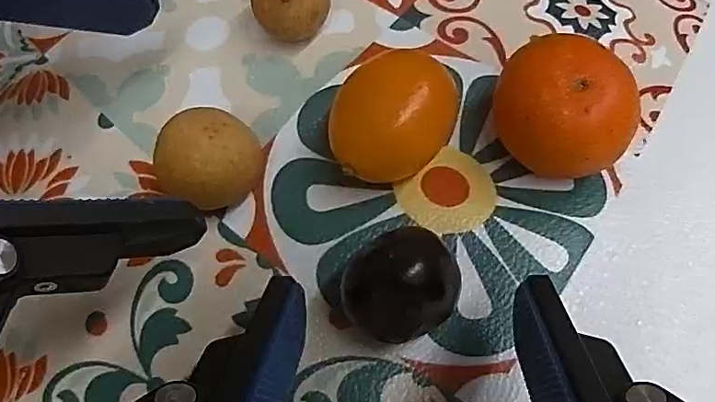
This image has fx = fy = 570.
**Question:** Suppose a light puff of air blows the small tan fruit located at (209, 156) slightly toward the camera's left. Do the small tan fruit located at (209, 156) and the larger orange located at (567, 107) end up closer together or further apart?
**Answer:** further apart

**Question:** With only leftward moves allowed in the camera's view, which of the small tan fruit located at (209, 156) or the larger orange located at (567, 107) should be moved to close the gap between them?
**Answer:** the larger orange

